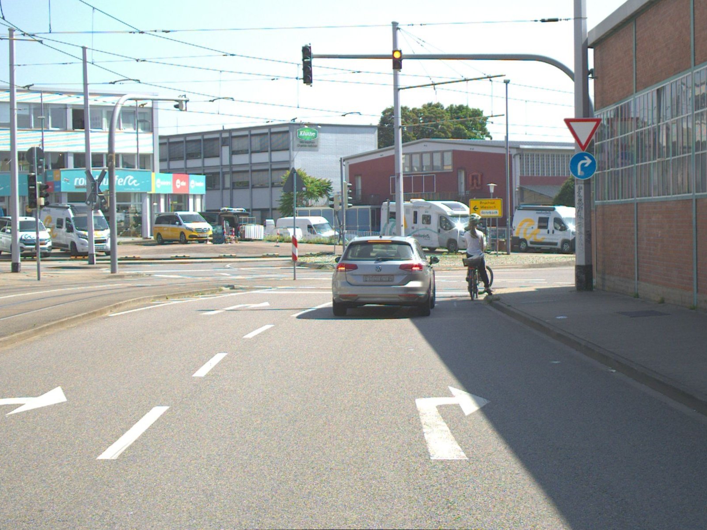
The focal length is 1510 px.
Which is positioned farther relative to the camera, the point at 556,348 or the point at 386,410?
the point at 556,348

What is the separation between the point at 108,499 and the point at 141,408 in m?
4.68

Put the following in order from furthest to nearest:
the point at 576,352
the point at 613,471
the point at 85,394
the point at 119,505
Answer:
the point at 576,352 → the point at 85,394 → the point at 613,471 → the point at 119,505

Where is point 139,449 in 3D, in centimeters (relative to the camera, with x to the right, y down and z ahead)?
(-151, 130, 1071)

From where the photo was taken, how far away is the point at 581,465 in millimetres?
10025

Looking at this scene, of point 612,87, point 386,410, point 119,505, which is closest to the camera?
point 119,505

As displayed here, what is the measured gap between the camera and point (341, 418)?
12516mm

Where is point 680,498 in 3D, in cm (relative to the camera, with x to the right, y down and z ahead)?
(189, 135, 879)

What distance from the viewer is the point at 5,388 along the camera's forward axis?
14.9 meters

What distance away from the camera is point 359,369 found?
1690cm

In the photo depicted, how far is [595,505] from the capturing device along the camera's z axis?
8.62 metres

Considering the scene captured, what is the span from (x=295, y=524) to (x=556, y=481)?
2.12 metres

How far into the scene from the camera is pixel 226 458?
1024 cm

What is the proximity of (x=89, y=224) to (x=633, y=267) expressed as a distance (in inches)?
1966

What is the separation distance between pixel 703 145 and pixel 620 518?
56.2 ft

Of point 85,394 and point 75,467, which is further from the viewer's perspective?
point 85,394

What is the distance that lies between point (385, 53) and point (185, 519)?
3623cm

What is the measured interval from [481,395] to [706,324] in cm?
772

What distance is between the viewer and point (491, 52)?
42.1m

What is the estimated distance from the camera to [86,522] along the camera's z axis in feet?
26.4

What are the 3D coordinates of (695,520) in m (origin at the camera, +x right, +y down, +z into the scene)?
(1.84, 1.37, 8.15)

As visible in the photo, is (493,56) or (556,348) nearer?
(556,348)

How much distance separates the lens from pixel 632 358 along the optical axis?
17.1 m
